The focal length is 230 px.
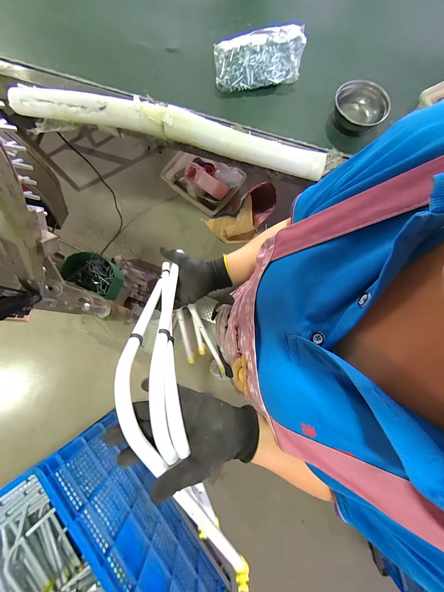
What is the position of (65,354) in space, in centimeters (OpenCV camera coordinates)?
(-98.1, 36.4, 141.1)

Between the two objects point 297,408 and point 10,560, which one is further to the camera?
point 10,560

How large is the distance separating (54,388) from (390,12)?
7.807 ft

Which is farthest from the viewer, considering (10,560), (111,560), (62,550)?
(62,550)

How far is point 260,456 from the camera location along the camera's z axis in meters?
0.302

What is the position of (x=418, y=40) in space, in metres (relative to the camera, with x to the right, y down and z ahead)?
(0.811, -1.053, 0.929)

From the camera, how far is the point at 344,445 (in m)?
0.181

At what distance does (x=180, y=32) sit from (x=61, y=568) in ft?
7.848

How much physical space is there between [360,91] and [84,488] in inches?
64.46

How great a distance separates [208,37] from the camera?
2.523ft

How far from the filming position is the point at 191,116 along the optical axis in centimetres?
67.3

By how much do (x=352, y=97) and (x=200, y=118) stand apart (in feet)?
1.542

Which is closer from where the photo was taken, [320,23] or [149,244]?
[320,23]

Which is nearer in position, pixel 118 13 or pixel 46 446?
pixel 118 13

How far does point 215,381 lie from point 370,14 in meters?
1.757

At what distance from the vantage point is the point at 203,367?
136.2 cm

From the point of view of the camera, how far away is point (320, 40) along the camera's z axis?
0.829 meters

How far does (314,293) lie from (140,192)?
172.9cm

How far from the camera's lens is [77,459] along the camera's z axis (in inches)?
35.50

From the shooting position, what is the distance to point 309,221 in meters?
0.227

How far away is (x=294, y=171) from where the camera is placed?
66.7 cm

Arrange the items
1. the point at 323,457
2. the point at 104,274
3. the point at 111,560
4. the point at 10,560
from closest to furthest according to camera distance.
the point at 323,457
the point at 104,274
the point at 111,560
the point at 10,560

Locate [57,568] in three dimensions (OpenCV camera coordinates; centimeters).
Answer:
(-75.4, 124.4, 102.9)
